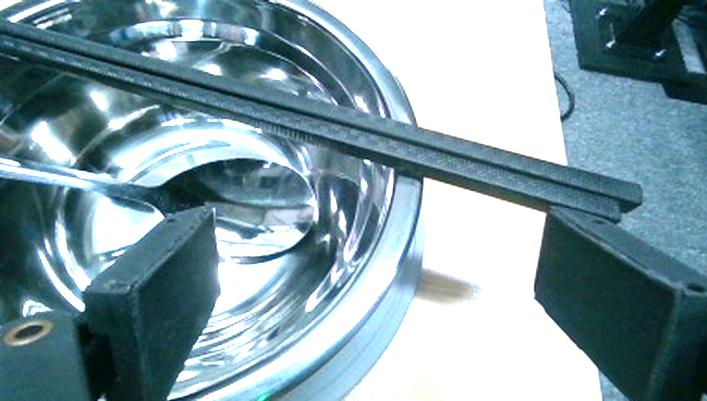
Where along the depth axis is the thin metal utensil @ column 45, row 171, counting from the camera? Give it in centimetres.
about 10.9 cm

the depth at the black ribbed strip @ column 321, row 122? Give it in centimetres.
about 9.0 cm

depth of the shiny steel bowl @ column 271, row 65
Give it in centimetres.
about 14.1 cm

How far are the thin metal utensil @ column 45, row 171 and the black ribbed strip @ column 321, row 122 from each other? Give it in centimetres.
about 8.2 cm

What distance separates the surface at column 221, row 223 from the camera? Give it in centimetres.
about 12.6 cm

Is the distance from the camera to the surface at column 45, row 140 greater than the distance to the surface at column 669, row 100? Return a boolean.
false

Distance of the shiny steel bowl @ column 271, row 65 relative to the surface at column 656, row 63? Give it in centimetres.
about 137.3 cm

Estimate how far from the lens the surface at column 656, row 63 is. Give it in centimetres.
about 114.2 cm

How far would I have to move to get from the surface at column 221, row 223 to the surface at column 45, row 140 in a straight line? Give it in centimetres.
about 6.2 cm

